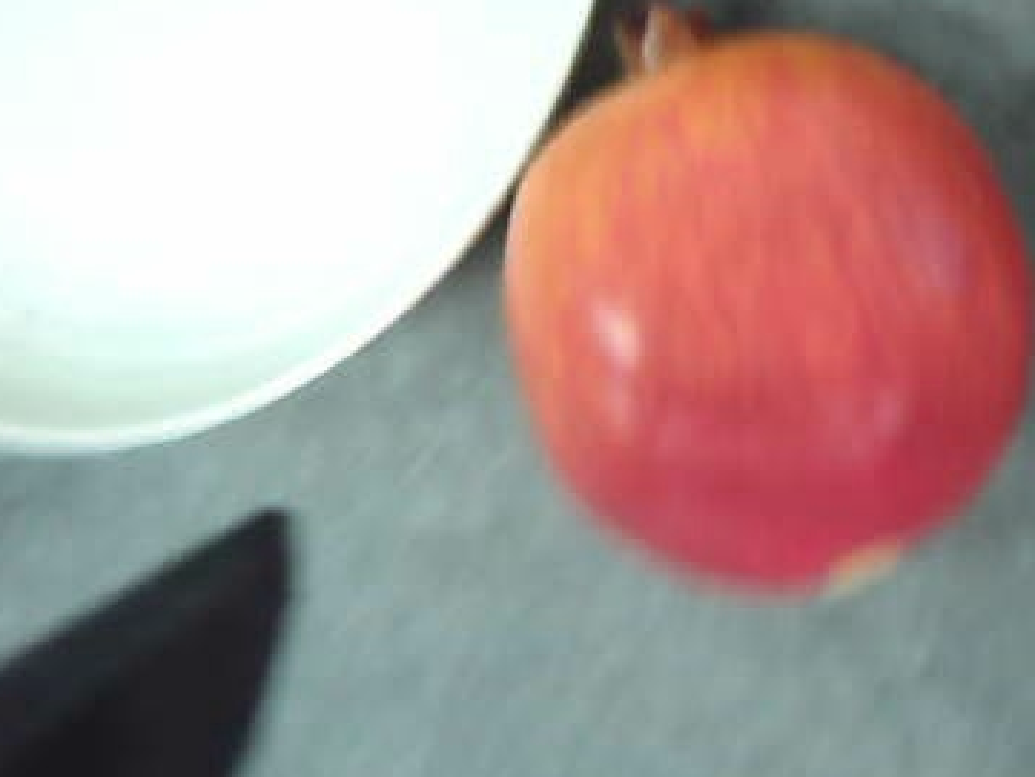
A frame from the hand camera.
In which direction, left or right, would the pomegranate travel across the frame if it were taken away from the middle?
right
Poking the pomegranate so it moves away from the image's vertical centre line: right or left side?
left
